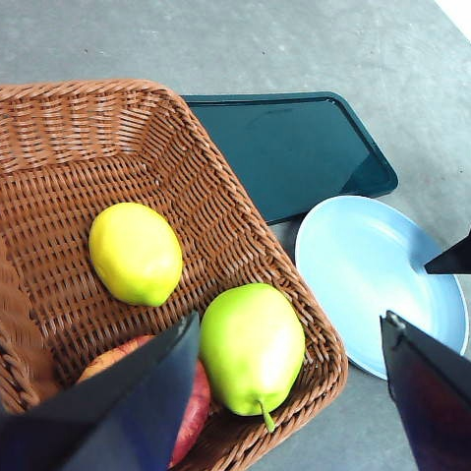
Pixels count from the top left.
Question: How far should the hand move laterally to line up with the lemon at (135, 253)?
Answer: 0.101 m to the left

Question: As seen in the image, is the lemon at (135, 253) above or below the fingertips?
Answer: above

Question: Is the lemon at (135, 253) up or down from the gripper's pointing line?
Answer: down

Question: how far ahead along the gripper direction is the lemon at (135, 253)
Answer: 0.152 m

